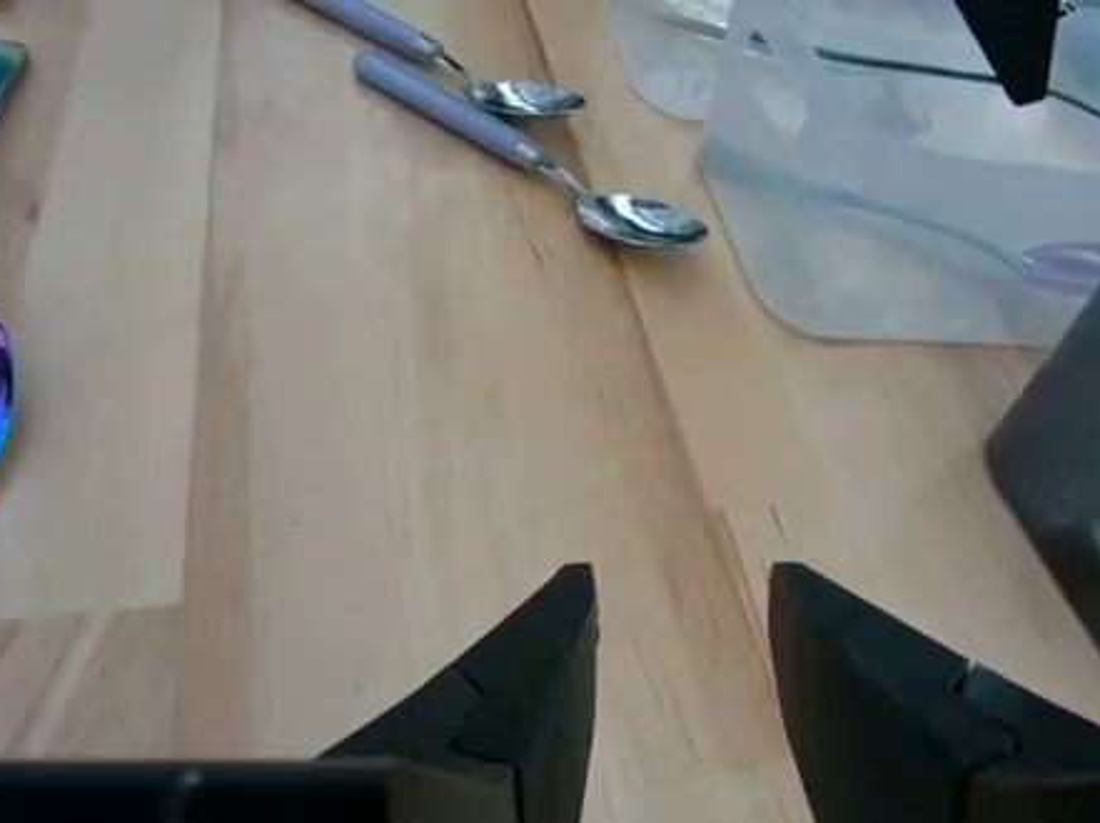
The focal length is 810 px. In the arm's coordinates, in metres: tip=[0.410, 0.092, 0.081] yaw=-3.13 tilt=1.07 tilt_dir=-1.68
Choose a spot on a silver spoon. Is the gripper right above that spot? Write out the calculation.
Silver spoon: at (510, 98)
Spot straight below the gripper: (569, 798)
Error right in the image ~ -0.040 m
Error up in the image ~ 0.258 m
Image right, in the arm's axes = (cos(yaw), sin(yaw)) = (cos(-3.13), sin(-3.13)) = (-1.000, -0.012)
Image up, in the arm's axes = (-sin(yaw), cos(yaw)) = (0.012, -1.000)
Move = error right * image right + error up * image up = -0.040 * (-1.000, -0.012) + 0.258 * (0.012, -1.000) = (0.043, -0.258) m
New position = tip + move = (0.410, 0.092) + (0.043, -0.258) = (0.453, -0.166) m
Distance to move = sqrt(0.043**2 + (-0.258)**2) = 0.262 m
Lined up (within 0.02 m)? 0.262 >= 0.02, so no
